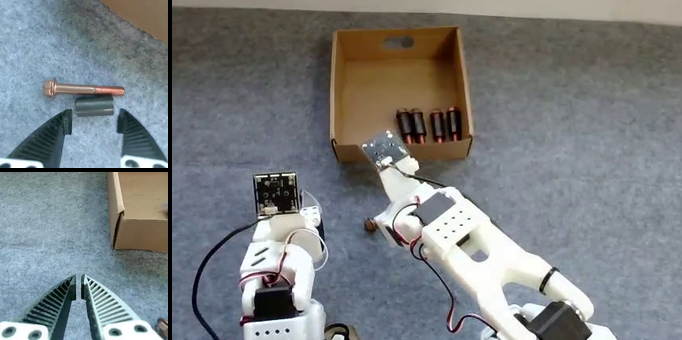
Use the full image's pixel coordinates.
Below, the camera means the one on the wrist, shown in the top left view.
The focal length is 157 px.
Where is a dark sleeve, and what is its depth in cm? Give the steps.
Pixel: (94, 107)
Endpoints: (75, 107), (113, 104)
Size in pixels = sqrt((113 - 75)**2 + (107 - 104)**2) = 38 px
Actual size ~ 3.6 cm
Distance from the camera = focal length * actual size / size in pixels = 157 * 3.6 / 38 = 14.9 cm
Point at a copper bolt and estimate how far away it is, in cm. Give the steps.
Pixel: (82, 89)
Endpoints: (43, 87), (121, 86)
Size in pixels = sqrt((121 - 43)**2 + (87 - 86)**2) = 78 px
Actual size ~ 7.5 cm
Distance from the camera = focal length * actual size / size in pixels = 157 * 7.5 / 78 = 15.1 cm
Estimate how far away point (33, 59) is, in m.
0.164
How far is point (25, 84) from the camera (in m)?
0.166
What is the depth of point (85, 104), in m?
0.150
